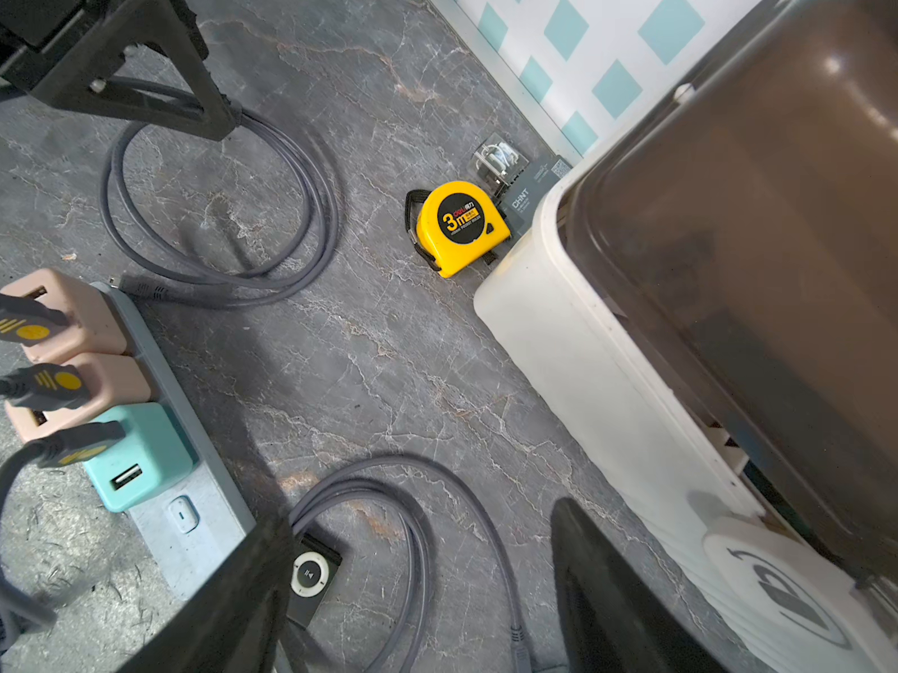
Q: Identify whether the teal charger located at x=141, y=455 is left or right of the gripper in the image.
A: left
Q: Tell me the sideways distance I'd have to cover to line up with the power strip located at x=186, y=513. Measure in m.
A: left 0.126
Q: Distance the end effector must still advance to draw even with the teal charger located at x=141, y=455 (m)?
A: 0.064
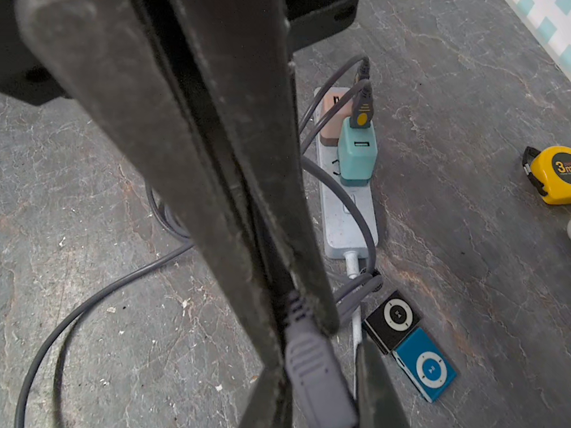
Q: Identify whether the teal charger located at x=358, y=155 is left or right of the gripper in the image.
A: right
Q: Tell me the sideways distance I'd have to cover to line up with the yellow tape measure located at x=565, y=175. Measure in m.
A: right 0.243
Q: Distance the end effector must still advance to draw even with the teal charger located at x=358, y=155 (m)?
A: 0.219
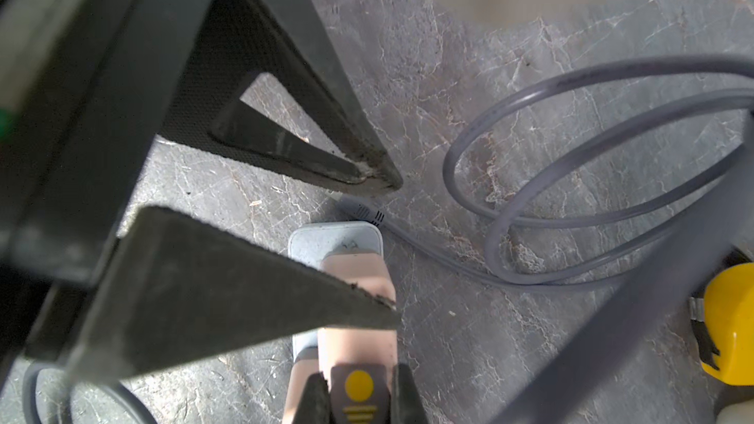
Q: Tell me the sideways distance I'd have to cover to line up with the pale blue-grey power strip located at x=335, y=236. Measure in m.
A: left 0.008
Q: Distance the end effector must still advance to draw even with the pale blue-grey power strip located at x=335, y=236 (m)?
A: 0.072
